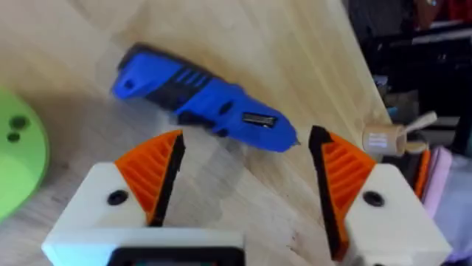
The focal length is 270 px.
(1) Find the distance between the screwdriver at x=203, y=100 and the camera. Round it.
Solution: About 23 centimeters.
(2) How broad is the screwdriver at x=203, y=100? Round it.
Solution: About 5 centimeters.
